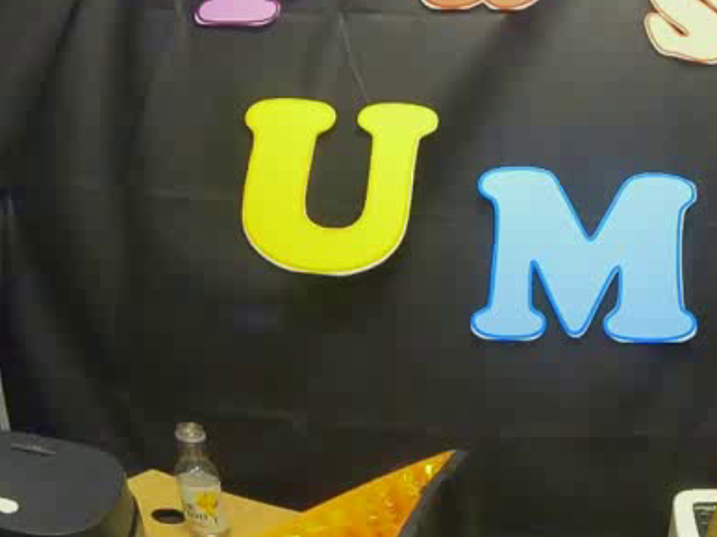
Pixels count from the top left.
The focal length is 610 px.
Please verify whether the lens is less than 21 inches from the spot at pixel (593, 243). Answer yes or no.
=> no
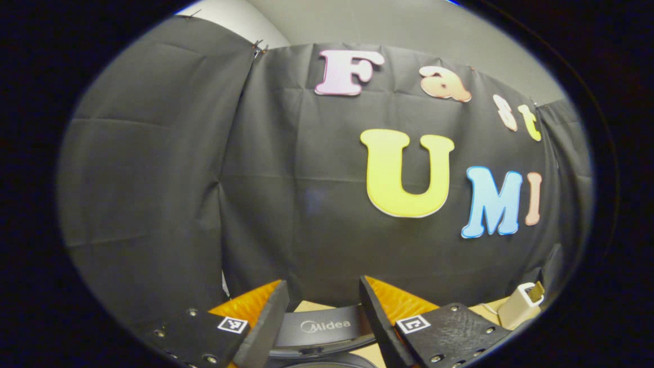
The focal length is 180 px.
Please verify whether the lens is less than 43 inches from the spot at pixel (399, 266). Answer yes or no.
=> yes
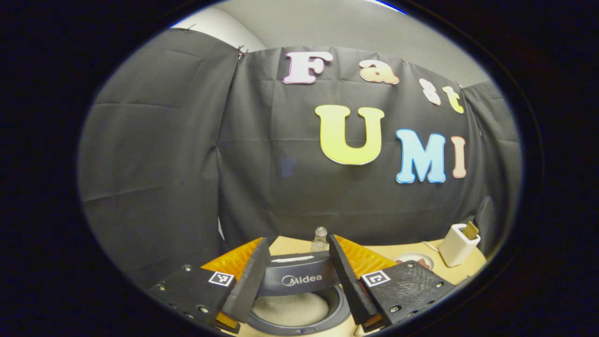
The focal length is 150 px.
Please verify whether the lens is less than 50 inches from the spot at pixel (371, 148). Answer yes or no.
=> yes
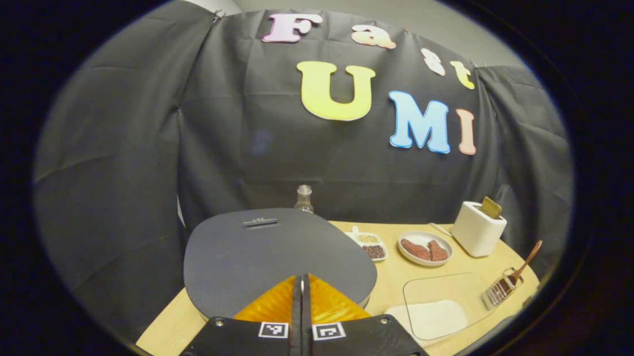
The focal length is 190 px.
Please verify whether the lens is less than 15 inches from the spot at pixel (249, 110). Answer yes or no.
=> no
